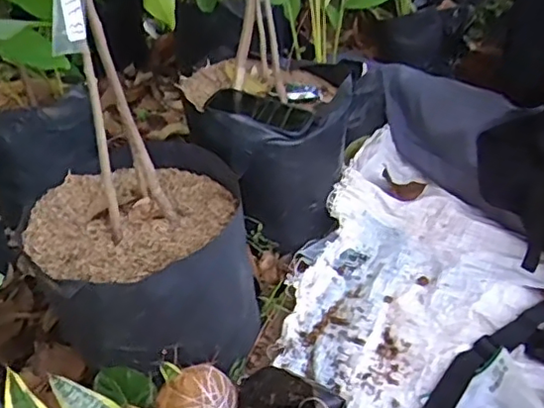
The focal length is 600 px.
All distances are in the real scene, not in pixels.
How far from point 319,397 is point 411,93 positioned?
27.13 inches

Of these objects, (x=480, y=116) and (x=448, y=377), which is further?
(x=480, y=116)

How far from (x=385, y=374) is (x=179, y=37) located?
893 millimetres

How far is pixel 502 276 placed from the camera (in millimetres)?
898

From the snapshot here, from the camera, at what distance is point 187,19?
1.29 m

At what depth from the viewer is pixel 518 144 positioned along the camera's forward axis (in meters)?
0.88

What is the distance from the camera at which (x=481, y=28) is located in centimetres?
152.7

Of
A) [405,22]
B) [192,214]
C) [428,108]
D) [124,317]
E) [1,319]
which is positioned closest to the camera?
[124,317]

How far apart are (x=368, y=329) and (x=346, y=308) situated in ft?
0.17

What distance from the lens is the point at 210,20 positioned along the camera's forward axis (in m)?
1.27

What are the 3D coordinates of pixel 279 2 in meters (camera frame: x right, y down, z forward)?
(0.014, -0.354, 1.055)

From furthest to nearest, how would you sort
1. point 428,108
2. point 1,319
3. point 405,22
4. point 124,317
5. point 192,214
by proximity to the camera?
point 405,22 → point 428,108 → point 1,319 → point 192,214 → point 124,317

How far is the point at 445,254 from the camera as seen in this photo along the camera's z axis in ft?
3.11

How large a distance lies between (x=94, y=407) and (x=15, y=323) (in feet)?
0.98

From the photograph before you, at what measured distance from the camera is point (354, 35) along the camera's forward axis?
4.837 ft

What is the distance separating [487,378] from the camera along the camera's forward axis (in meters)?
0.75

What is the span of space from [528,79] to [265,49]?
0.40m

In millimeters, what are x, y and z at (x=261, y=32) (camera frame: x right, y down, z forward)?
(-17, -270, 944)

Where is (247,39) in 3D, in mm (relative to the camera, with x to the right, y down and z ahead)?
(-39, -263, 958)

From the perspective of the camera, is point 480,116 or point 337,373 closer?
point 337,373

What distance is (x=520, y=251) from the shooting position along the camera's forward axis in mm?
939

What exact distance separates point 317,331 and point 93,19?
1.641ft

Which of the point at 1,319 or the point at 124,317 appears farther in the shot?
the point at 1,319
